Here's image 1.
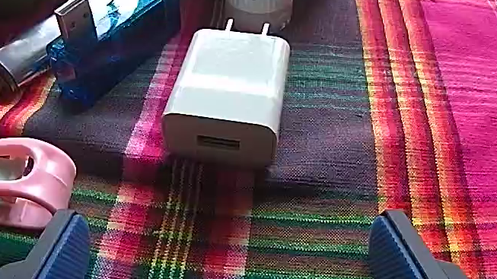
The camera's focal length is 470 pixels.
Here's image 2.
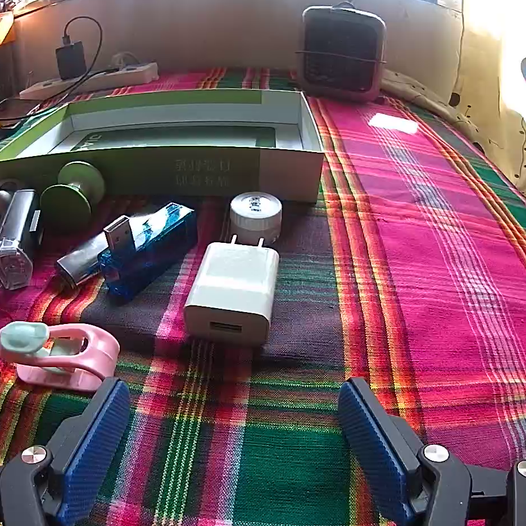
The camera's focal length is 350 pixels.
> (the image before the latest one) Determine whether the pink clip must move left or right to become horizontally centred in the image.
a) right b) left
a)
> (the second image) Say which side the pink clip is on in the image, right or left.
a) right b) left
b)
